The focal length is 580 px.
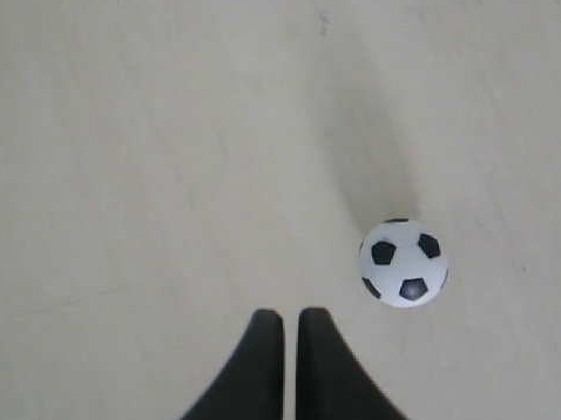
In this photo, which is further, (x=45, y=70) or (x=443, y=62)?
(x=45, y=70)

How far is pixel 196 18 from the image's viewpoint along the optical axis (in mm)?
259

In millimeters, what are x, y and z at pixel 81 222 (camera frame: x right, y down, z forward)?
(-93, 6, 274)

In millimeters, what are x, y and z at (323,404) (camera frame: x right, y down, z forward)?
(6, 27, 81)

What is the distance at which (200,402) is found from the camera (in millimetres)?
82

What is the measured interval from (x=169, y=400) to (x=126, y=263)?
6.6 cm

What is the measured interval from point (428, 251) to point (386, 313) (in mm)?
46

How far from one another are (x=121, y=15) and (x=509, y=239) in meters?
0.20

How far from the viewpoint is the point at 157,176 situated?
26.6cm

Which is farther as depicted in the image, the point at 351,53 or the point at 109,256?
the point at 109,256

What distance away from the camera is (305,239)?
0.832 ft

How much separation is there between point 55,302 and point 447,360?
0.592ft

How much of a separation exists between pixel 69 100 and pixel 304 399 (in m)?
0.23

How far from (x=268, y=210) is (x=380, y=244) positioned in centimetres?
6.0

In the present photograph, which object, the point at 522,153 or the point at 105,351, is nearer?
the point at 522,153

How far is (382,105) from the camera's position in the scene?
9.63 inches

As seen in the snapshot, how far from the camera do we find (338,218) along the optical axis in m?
0.25

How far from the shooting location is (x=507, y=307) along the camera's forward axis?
238 millimetres

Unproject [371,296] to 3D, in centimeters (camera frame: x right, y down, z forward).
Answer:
(3.9, 3.7, 24.9)

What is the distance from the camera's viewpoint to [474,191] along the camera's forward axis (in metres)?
0.24

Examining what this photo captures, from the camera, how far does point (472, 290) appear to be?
9.46 inches
